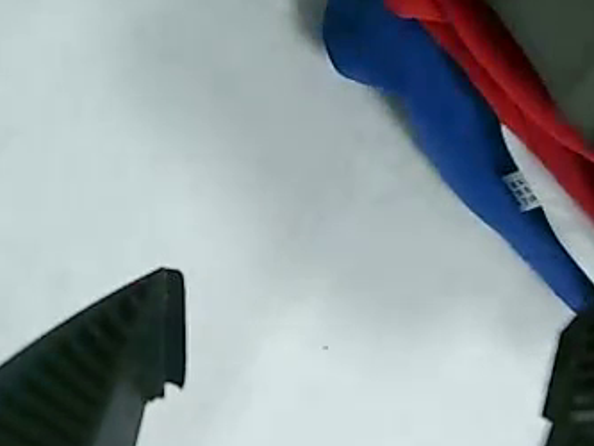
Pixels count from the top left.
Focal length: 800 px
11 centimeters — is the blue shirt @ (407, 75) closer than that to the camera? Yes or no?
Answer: no
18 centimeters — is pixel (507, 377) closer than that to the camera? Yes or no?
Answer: no
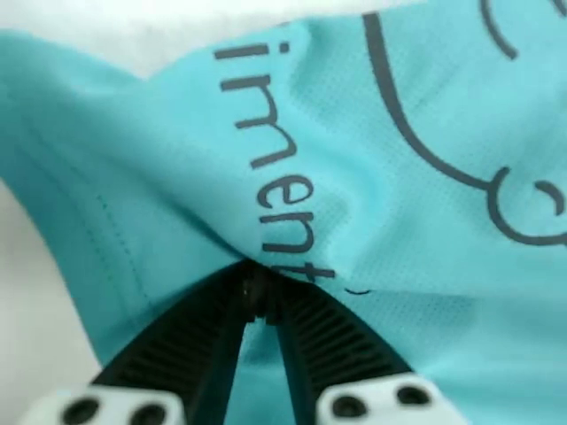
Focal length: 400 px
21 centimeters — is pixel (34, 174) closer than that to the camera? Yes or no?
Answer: yes
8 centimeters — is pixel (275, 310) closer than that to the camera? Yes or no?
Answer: no
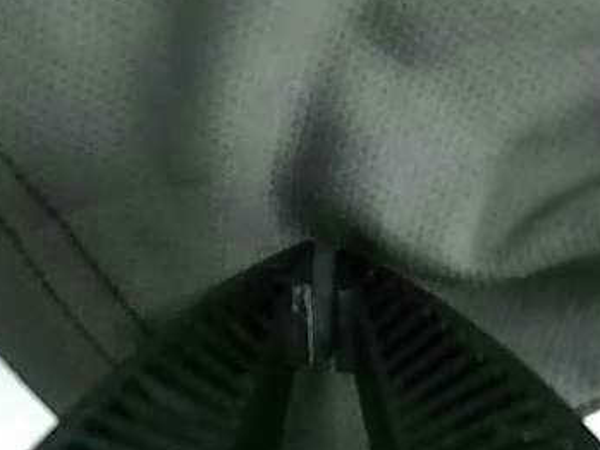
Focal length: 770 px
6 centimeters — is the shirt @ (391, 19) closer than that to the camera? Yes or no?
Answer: no
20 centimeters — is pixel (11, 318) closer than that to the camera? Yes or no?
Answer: yes
